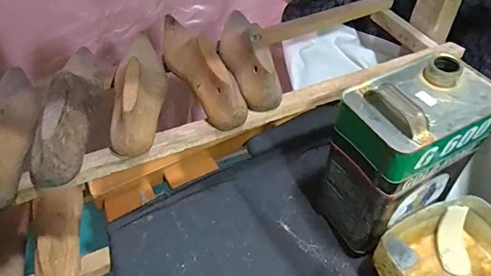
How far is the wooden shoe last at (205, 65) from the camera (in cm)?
55.0
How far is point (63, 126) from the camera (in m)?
0.460
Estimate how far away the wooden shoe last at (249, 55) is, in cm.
55.2
